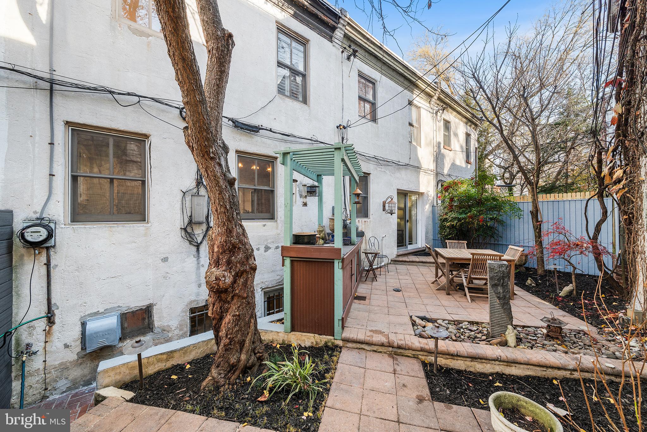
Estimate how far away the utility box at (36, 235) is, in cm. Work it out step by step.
Opposite edges: (17, 233), (55, 233)
True size ~ 47.7 cm
Size in pixels = 55 - 17 = 38 px
Focal length ~ 220 px
Distance from the camera = focal length * true size / size in pixels = 220 * 47.7 / 38 = 276.2 cm
